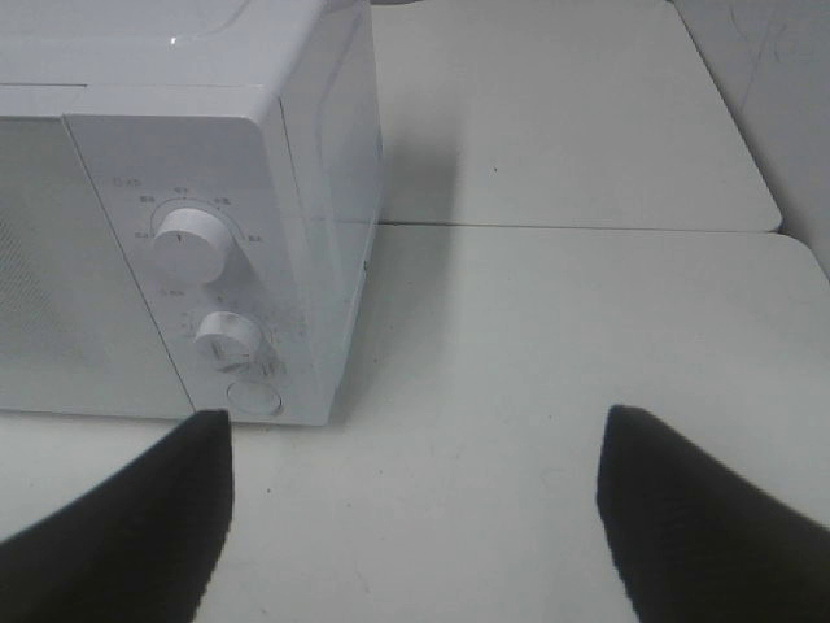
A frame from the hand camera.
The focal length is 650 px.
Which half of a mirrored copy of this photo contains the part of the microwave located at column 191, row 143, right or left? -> right
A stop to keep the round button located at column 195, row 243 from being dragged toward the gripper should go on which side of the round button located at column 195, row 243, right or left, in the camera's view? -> right
